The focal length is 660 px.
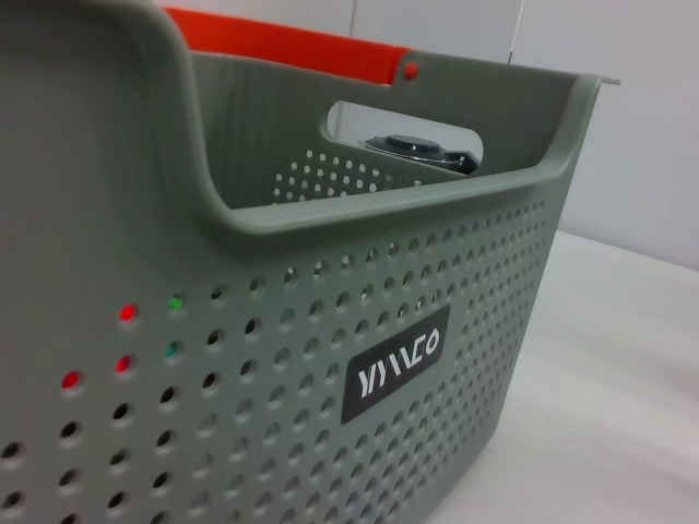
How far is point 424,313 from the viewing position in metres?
0.206

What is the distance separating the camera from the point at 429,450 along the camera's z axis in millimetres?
247

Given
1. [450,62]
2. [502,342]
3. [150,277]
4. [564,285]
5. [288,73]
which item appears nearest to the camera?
[150,277]

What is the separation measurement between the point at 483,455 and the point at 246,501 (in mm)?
216

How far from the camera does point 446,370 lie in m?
0.237

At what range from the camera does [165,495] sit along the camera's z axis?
0.456 ft

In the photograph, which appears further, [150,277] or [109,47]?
[150,277]

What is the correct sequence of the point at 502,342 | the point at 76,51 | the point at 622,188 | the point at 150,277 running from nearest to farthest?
the point at 76,51
the point at 150,277
the point at 502,342
the point at 622,188

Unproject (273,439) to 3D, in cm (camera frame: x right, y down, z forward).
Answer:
(-1.7, 4.2, 16.2)

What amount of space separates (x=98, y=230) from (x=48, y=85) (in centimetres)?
2.4

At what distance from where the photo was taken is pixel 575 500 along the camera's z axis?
1.074ft

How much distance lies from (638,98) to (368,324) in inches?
29.85

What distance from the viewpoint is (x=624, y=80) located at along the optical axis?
32.31 inches

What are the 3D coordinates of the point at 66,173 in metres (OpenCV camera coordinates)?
(-0.041, -0.014, 0.099)

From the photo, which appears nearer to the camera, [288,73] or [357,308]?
[357,308]

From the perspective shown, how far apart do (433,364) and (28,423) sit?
0.464 ft

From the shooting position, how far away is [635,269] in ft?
2.470

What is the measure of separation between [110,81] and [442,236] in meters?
0.121

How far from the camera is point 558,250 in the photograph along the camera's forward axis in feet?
2.539

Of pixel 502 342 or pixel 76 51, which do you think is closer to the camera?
pixel 76 51

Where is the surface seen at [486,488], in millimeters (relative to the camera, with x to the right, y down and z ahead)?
(70, 108, 324)

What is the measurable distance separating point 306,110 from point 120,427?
33.3 cm

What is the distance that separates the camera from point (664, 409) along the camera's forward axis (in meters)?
0.436
